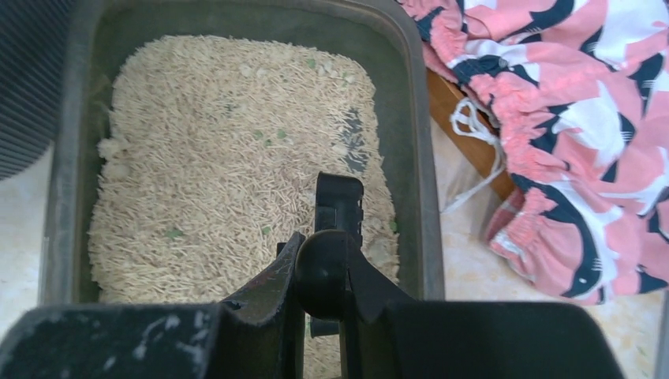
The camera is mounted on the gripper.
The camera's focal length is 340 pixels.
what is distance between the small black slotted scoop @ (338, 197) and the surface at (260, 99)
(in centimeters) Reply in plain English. The estimated distance from the surface at (260, 99) to the small black slotted scoop @ (338, 197) is 14.6cm.
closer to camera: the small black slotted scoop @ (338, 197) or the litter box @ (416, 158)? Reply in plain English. Comparing the small black slotted scoop @ (338, 197) and the litter box @ (416, 158), the smaller distance from the camera belongs to the small black slotted scoop.
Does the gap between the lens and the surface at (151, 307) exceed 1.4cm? yes
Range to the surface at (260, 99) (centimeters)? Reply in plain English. The camera sees the surface at (260, 99) at a depth of 29.7cm.
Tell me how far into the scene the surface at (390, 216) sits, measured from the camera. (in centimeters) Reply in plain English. From the viewpoint of this photo, the surface at (390, 216) is 30.2cm away.
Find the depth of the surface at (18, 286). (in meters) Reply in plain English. The depth of the surface at (18, 286) is 0.254m.
